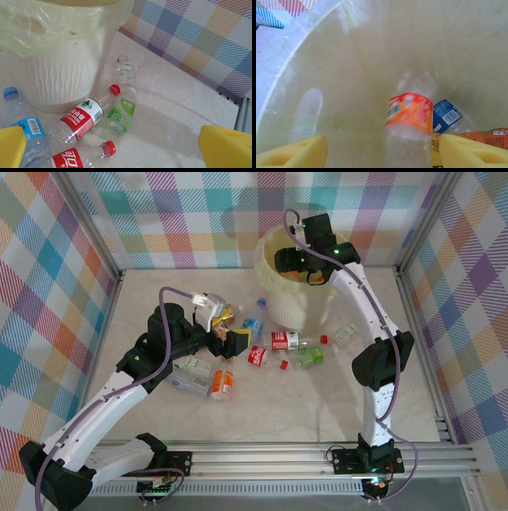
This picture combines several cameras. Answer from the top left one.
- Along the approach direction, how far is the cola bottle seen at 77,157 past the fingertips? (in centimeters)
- Approx. 14.9cm.
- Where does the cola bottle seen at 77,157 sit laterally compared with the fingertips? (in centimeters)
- 6.0cm to the left.
